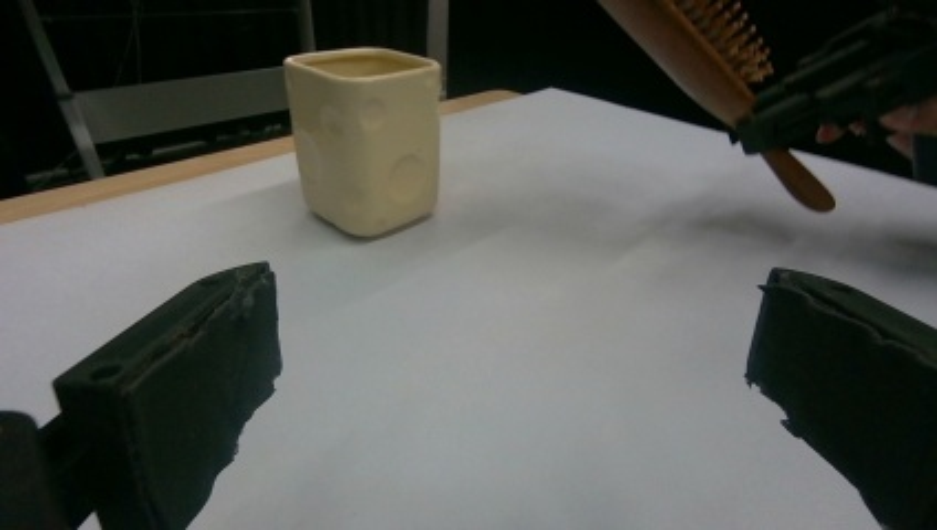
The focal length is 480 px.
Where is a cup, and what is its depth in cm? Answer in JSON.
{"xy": [367, 138], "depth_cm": 29.1}
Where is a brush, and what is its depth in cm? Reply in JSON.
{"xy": [717, 67], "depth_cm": 28.4}
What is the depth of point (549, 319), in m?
0.277
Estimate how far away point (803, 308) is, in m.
0.077
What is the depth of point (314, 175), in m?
0.327
